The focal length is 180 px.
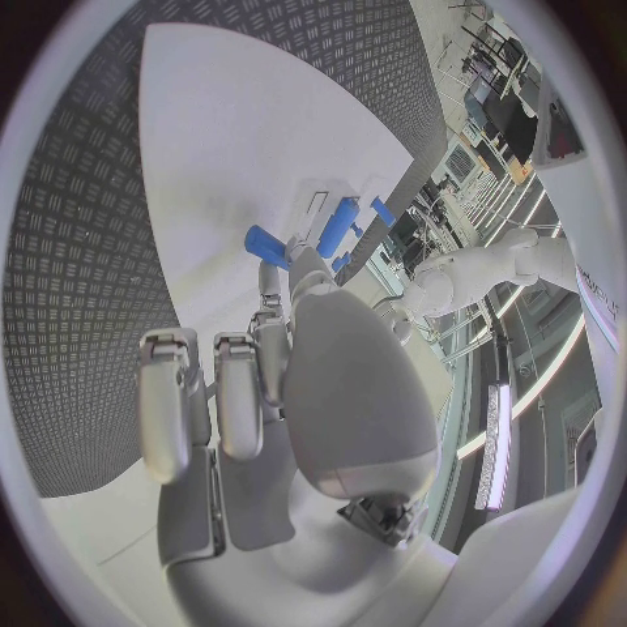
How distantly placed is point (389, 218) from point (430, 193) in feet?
1.897

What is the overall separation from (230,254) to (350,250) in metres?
0.288

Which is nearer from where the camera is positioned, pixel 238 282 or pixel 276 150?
pixel 276 150

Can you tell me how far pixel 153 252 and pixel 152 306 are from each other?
0.129 feet

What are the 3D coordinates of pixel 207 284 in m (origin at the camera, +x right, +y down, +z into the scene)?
(-0.081, -0.019, 0.127)

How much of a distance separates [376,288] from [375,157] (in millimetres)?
1064

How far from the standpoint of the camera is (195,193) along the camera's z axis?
7.2 centimetres

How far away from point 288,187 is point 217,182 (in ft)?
0.183

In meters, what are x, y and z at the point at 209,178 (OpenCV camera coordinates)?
(-0.050, -0.056, 0.072)

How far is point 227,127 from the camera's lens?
60mm

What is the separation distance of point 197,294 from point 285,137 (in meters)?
0.113

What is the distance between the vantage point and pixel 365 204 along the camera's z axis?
0.784ft

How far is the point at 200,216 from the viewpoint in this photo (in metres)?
0.084

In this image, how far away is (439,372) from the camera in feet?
3.364

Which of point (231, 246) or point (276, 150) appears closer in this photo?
point (276, 150)

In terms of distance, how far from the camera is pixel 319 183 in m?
0.138

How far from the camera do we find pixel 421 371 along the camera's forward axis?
104.0 centimetres

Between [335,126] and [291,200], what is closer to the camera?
[335,126]

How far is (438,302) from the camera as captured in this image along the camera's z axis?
314mm

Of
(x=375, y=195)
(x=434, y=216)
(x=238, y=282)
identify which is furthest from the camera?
(x=434, y=216)

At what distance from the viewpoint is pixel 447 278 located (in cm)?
30.4

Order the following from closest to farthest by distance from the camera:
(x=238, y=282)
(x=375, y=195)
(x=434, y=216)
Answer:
(x=238, y=282)
(x=375, y=195)
(x=434, y=216)

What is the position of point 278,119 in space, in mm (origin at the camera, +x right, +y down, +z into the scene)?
(-16, -85, 73)
